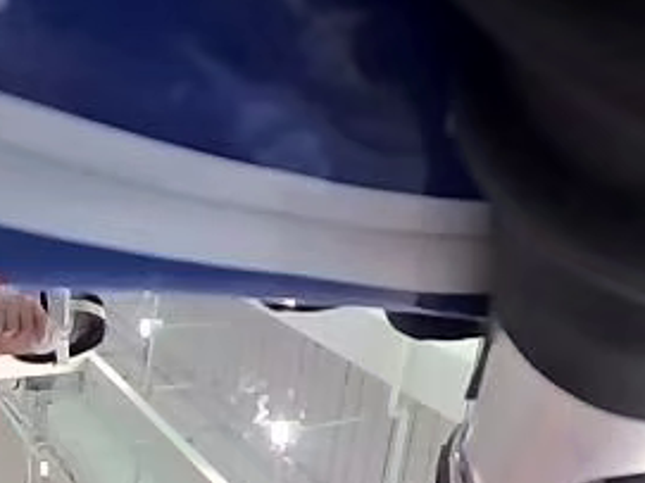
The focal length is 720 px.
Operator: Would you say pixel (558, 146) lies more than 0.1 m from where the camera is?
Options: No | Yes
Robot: No
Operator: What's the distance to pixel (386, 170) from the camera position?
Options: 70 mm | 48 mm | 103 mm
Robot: 70 mm
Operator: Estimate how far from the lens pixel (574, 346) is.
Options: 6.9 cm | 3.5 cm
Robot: 6.9 cm
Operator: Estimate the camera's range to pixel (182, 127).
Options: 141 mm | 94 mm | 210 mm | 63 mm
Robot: 63 mm
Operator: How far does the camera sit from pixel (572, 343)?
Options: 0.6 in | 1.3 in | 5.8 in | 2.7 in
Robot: 2.7 in
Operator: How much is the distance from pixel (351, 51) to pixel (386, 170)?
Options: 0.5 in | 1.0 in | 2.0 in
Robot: 0.5 in
